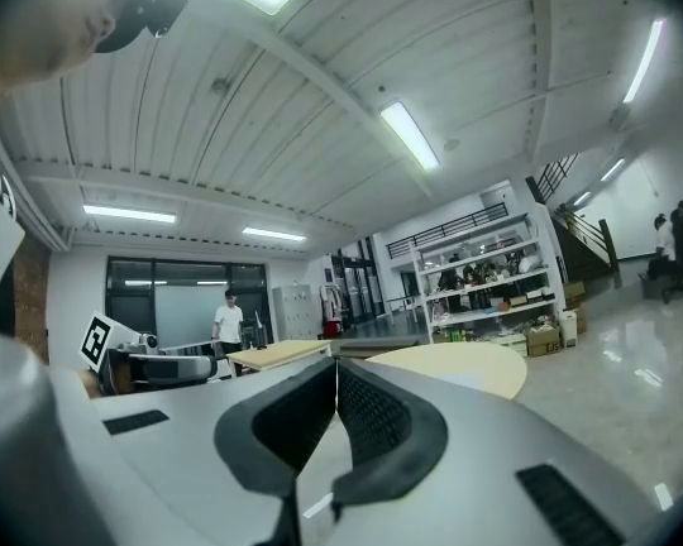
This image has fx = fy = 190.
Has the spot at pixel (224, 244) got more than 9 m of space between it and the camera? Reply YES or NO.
NO
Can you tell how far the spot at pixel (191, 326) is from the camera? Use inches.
136.9 in.
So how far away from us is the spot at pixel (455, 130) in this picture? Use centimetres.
Maybe 185.8 cm.
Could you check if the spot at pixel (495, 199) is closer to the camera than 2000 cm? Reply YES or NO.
YES
